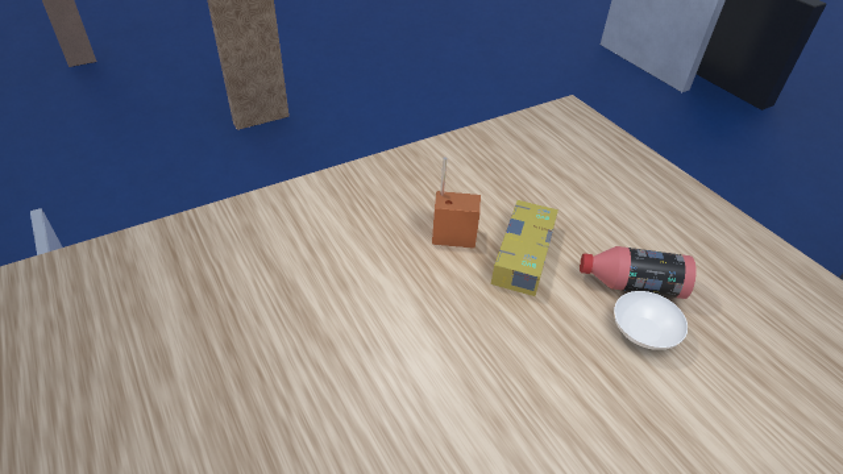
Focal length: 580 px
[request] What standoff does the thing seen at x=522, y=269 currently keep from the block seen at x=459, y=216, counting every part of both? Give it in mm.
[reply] 43 millimetres.
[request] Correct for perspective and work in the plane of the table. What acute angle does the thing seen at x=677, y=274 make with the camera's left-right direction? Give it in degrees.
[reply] 9°.
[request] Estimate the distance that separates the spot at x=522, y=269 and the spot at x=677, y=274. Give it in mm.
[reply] 221 millimetres.
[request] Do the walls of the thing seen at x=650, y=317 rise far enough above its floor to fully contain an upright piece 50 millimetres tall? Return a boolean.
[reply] False
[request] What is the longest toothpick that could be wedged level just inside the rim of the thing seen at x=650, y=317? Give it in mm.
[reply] 97 millimetres.
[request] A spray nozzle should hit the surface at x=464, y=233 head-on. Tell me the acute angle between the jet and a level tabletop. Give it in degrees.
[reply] 0°.
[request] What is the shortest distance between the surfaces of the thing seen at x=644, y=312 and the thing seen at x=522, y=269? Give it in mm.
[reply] 110 millimetres.
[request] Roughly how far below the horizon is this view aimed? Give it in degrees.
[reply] 43°.
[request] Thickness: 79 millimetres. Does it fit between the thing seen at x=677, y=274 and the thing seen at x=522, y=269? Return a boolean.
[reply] False
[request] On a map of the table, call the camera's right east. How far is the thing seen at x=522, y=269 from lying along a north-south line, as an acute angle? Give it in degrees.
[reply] 17°.
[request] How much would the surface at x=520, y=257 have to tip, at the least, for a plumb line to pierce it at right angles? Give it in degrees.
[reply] 0°.
